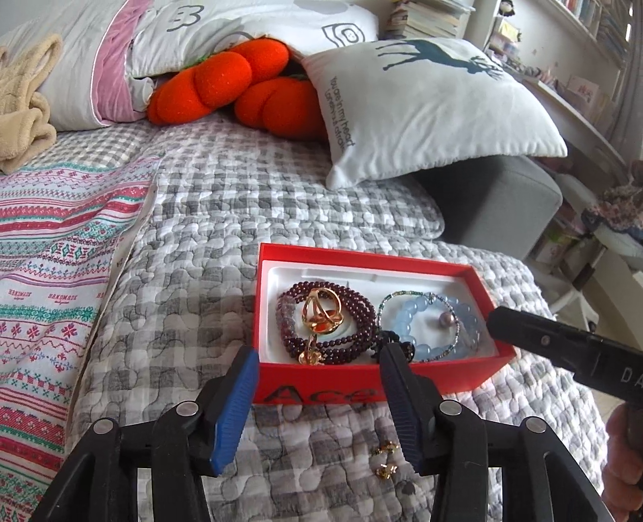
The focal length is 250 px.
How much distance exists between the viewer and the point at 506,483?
0.05 metres

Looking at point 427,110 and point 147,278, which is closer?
point 147,278

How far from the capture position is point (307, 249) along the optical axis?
208 mm

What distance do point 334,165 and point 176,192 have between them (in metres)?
0.23

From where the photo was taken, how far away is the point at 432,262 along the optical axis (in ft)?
0.75

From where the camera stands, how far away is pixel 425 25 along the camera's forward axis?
1.919 feet

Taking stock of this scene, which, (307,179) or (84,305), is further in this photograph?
(307,179)

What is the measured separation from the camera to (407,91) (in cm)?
36.3

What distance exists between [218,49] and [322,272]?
0.65m

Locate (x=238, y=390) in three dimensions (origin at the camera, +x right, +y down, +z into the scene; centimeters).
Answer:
(-2.8, 4.0, 9.1)

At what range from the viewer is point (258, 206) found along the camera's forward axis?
14.31 inches

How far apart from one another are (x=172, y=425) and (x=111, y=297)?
0.698ft

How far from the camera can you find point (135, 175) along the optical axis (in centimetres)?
35.5

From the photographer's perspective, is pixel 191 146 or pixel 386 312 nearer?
pixel 386 312

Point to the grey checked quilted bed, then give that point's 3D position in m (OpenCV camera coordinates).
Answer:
(200,225), at (-0.130, -0.048, 0.295)

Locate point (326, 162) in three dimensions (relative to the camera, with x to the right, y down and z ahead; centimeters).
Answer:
(0.7, -19.6, 51.3)

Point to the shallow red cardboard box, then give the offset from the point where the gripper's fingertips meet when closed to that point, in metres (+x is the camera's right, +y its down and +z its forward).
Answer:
(363, 387), offset (0.025, 0.036, 0.038)

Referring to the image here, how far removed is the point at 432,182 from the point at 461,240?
132mm

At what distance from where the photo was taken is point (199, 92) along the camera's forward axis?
48.9 centimetres
